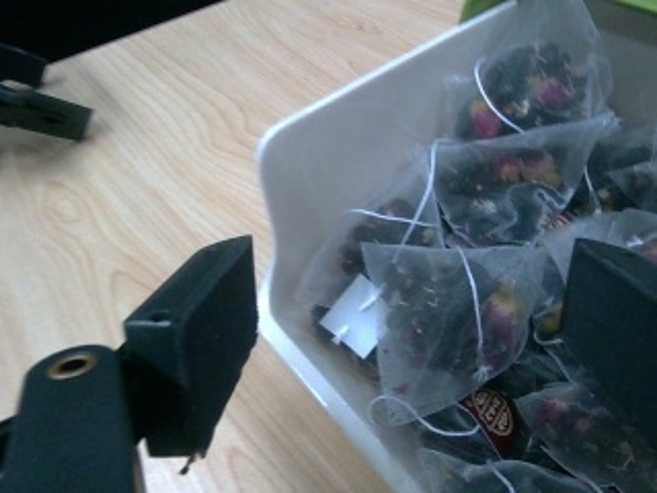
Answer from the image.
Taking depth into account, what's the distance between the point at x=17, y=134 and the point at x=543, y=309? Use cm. about 36.3 cm
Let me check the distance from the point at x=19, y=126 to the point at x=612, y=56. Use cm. about 31.6 cm
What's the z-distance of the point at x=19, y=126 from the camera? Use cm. about 28.5 cm
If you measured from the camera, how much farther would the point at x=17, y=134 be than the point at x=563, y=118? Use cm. about 20.1 cm
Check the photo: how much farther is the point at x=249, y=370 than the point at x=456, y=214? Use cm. about 5.8 cm
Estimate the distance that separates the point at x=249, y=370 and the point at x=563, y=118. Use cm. about 15.8 cm
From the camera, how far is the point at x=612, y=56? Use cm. about 13.4 cm
